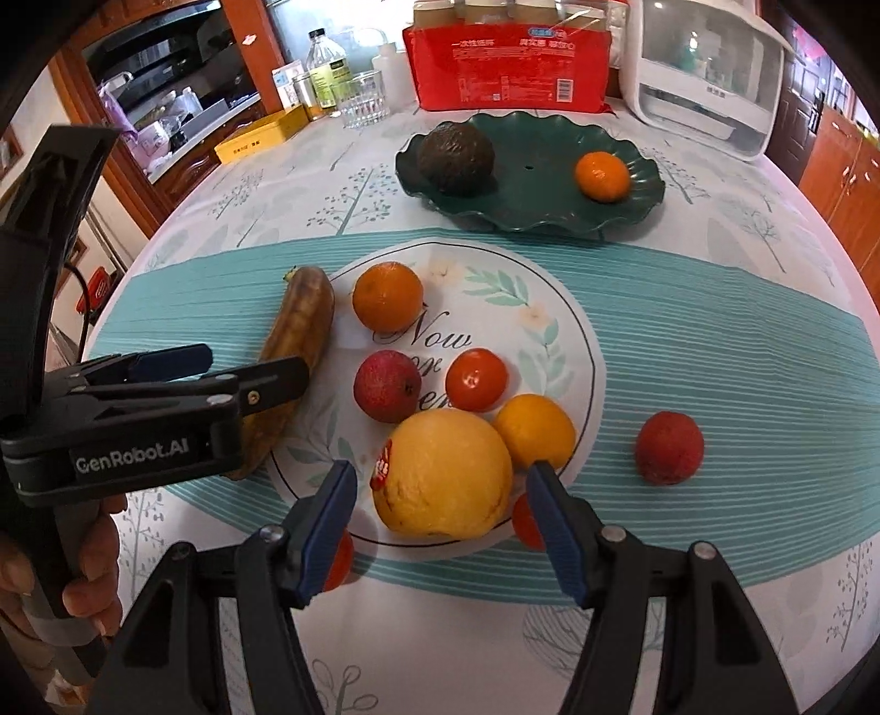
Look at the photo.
1. Which of the orange at pixel (386,298) or the yellow fruit at pixel (444,470) would a ball rolled straight from the camera at constant speed hit first, if aimed at each in turn?
the yellow fruit
2. If the photo were a map with north at the top, would the avocado be north of the yellow fruit at pixel (444,470)?
yes
3. If this photo were converted to a disparity image with closer points shown lighter, which would be lighter, the avocado or the yellow fruit at pixel (444,470)?
the yellow fruit
